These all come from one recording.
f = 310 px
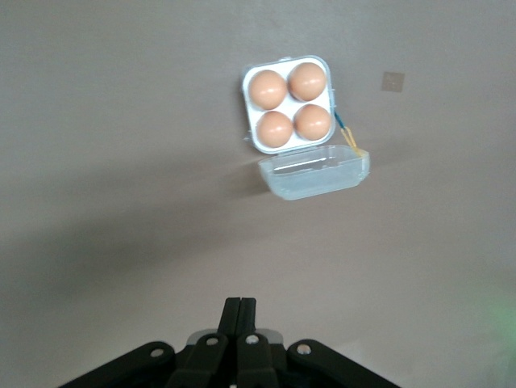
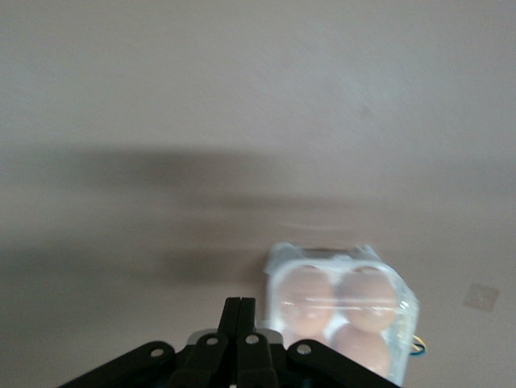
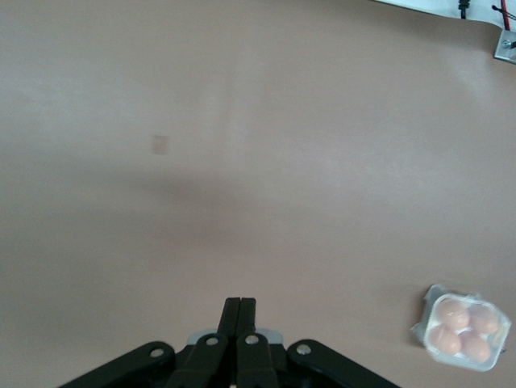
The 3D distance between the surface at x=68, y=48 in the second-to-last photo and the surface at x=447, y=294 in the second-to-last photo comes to 36.4 cm.
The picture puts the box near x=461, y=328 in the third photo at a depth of 48.1 cm.
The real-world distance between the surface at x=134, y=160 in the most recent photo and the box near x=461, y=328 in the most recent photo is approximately 57.7 cm.
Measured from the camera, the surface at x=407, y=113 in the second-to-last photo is 24.2 cm away.
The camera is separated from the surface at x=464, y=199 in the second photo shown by 26.0 cm.
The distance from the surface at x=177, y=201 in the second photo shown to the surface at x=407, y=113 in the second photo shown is 19.3 cm.
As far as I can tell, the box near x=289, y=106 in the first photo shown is 35.4 cm from the camera.
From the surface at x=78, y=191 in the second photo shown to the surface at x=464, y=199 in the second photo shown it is 31.3 cm.
